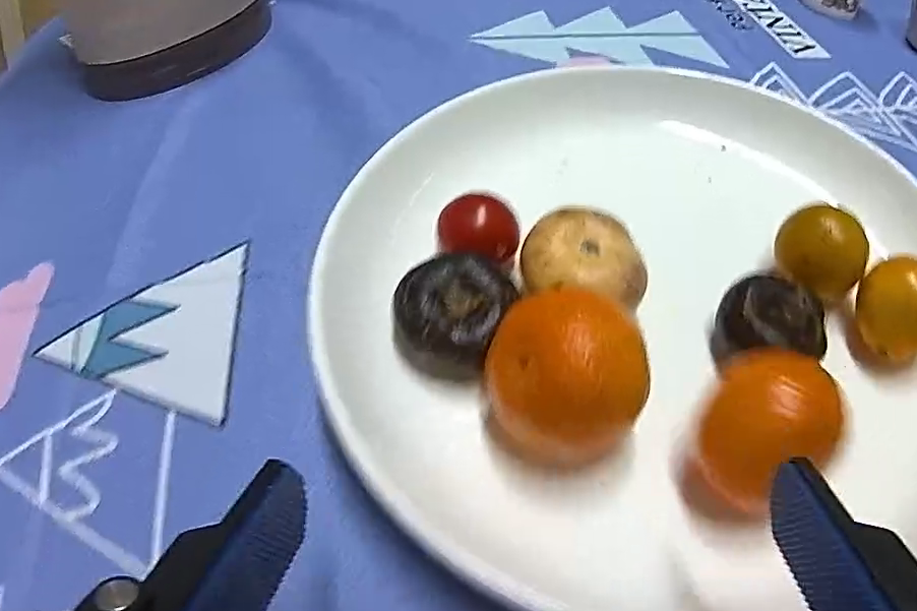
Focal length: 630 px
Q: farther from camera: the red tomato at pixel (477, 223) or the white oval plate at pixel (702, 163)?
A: The white oval plate.
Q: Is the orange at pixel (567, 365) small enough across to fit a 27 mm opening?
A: No.
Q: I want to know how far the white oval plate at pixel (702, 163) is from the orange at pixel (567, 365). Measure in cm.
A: 16.4 cm.
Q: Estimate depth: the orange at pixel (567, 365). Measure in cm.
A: 16.5 cm.
